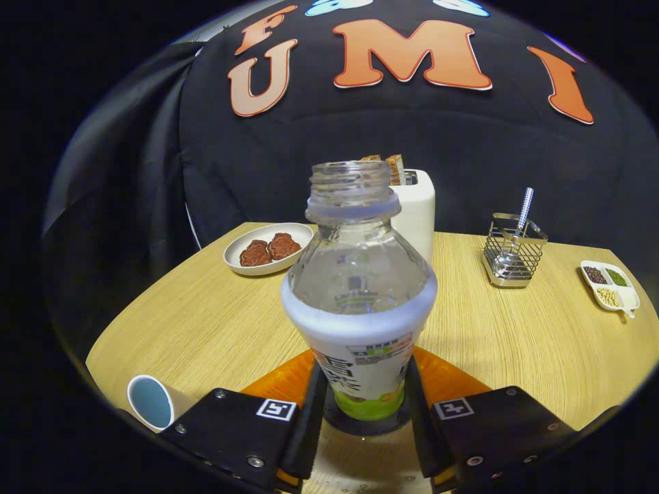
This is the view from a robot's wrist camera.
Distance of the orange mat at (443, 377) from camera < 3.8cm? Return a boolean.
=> false
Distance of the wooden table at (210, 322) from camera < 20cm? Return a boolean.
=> false
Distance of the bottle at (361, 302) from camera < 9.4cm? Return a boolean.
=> true
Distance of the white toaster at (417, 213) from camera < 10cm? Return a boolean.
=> false
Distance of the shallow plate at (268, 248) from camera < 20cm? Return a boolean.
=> false
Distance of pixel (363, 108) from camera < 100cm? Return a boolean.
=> true
